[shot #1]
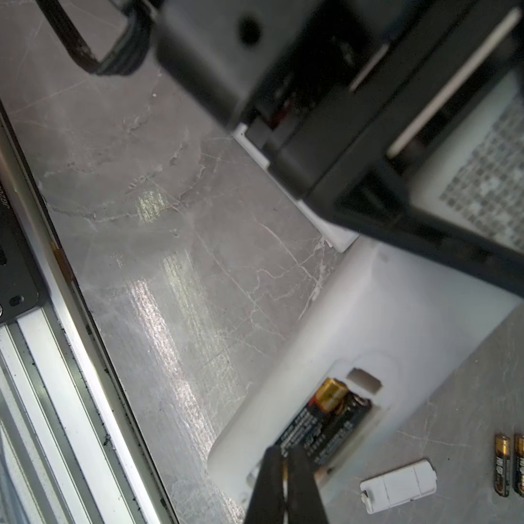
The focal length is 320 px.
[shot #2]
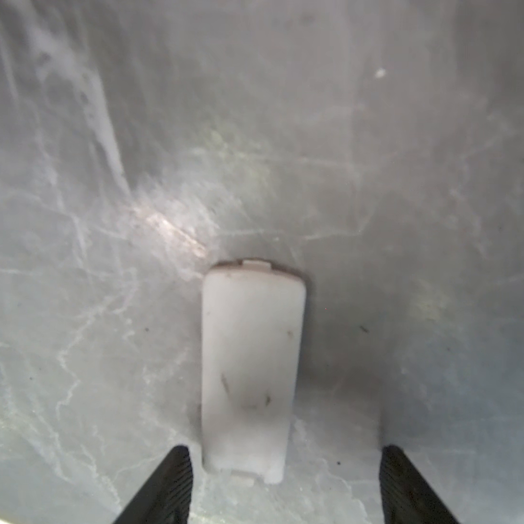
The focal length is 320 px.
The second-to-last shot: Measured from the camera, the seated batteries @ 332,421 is 11 cm away.
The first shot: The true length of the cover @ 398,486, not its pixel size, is 6 cm.
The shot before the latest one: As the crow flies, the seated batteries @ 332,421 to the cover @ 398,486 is 21 cm.
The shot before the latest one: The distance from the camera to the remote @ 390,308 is 9 cm.
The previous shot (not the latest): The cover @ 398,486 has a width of 3 cm.
